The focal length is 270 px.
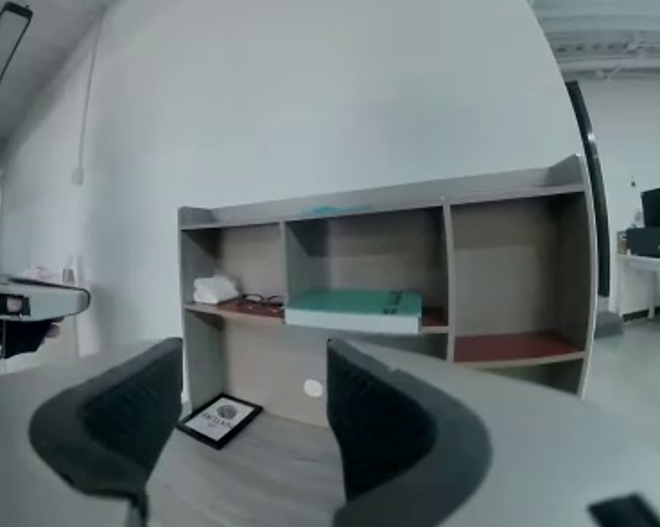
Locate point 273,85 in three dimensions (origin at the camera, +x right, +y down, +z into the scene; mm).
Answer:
(-136, -492, 635)

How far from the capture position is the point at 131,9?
78.4 cm

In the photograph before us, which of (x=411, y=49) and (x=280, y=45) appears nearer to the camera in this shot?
(x=411, y=49)

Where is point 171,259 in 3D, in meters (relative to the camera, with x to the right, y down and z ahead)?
(-0.525, 0.000, 0.806)

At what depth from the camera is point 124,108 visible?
82.9 cm

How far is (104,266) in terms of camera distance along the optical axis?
3.098 ft

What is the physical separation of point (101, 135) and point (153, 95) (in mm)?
438

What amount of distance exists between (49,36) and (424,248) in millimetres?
2667

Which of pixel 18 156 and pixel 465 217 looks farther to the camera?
pixel 18 156

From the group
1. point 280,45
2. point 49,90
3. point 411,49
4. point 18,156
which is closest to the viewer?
point 411,49

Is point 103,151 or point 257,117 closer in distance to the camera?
point 257,117

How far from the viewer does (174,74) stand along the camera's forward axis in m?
0.73

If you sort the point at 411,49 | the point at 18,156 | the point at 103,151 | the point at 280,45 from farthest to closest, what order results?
the point at 18,156, the point at 103,151, the point at 280,45, the point at 411,49

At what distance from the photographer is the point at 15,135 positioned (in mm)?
1501

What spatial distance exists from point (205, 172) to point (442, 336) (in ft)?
2.50

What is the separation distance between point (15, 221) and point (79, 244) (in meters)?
1.79

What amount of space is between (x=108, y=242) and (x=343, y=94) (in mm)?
1111

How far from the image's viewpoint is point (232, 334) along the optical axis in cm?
75.9

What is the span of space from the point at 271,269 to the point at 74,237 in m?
1.24

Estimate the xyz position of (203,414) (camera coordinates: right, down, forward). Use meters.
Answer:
(-0.328, 0.443, 0.678)

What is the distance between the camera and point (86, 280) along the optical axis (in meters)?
1.01

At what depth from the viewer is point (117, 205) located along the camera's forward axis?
0.88 meters

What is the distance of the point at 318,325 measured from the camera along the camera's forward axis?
497 millimetres
